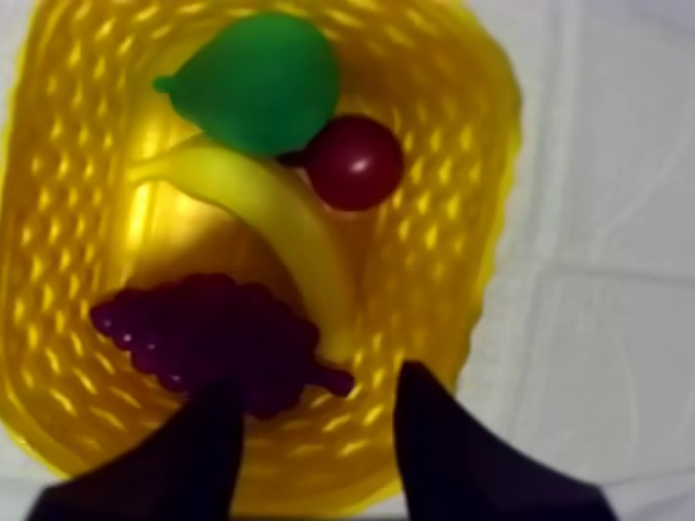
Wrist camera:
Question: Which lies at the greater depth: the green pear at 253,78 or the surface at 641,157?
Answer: the surface at 641,157

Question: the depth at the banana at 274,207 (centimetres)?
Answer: 24.0 cm

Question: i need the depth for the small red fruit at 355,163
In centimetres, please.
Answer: 23.8 cm

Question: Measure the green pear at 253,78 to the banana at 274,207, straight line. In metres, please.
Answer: 0.060 m

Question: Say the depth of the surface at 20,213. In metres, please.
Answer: 0.165 m

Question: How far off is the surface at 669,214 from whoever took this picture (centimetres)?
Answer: 31.6 cm

